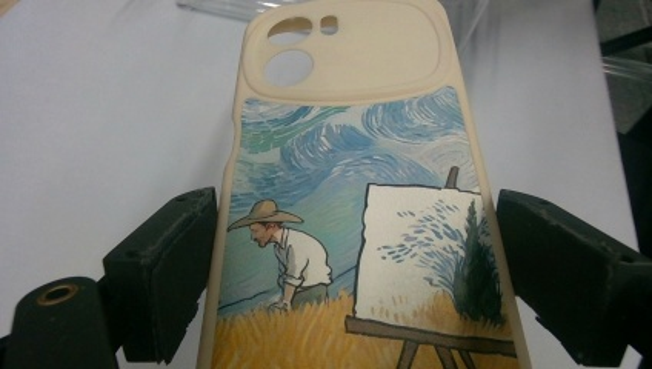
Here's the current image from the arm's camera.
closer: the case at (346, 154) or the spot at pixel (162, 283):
The spot at pixel (162, 283)
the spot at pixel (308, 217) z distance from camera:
8.3 centimeters
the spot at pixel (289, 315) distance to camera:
7.3 centimeters
